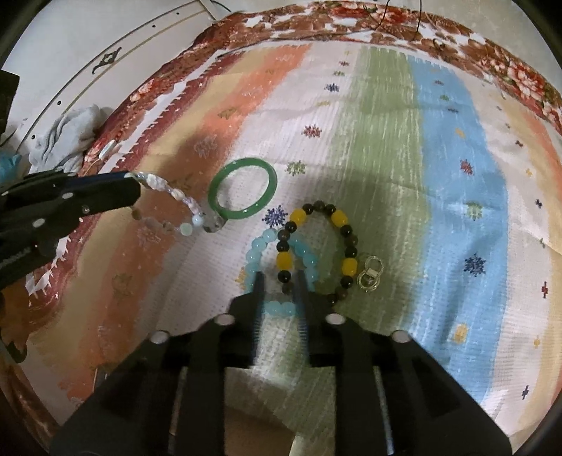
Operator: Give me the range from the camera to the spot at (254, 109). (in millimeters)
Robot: About 275 mm.
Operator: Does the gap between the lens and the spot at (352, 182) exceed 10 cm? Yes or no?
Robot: Yes
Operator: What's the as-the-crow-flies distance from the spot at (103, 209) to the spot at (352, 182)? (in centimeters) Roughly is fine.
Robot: About 20 cm, straight-line.
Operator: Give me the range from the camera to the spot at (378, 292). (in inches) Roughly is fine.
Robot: Roughly 6 in.
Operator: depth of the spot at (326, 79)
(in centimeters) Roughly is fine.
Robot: 28 cm or so.
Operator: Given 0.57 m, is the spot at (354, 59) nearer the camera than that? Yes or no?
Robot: Yes
